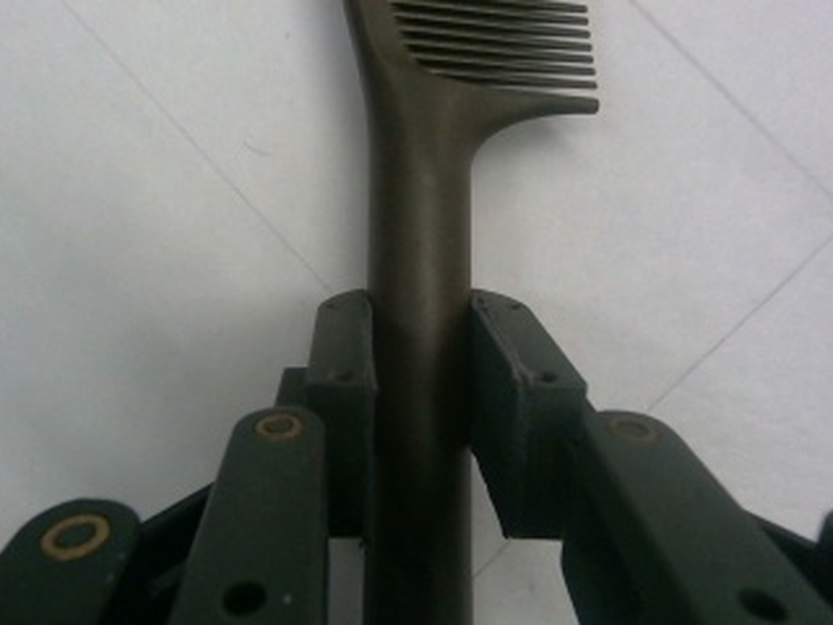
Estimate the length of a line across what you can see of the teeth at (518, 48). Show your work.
Real size ≈ 3.2 cm
Edge pixels: (407, 48), (592, 48)
Apparent size = 592 - 407 = 185 px
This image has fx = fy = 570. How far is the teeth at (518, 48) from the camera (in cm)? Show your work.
Depth = focal length × real size / apparent size = 570 × 3.2 / 185 = 9.9 cm
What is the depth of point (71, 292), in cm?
12.1
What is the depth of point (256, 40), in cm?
12.4
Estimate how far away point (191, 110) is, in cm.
12.3
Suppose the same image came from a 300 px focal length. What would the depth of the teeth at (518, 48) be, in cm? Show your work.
Depth = focal length × real size / apparent size = 300 × 3.2 / 185 = 5.2 cm
